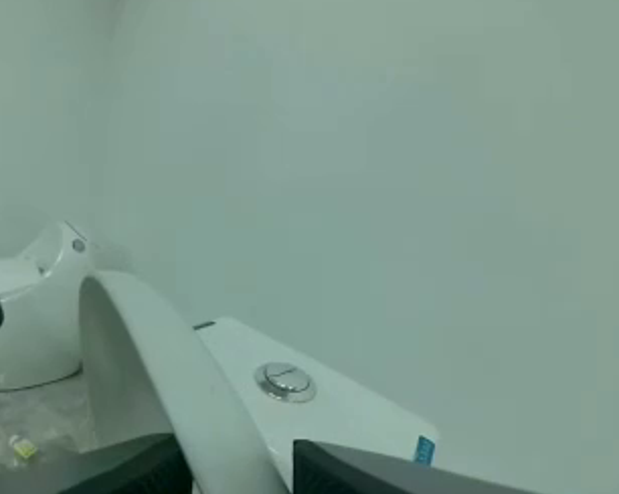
Comparing pixel (x=217, y=290) and pixel (x=526, y=349), the more distant object is pixel (x=217, y=290).
Of pixel (x=259, y=132) and pixel (x=409, y=130), the one in front from the camera's view is pixel (x=409, y=130).
Out of pixel (x=1, y=106) and pixel (x=433, y=150), the one further from the camera is pixel (x=1, y=106).
In this image, the depth of pixel (x=377, y=322) is roughly 0.587 meters.
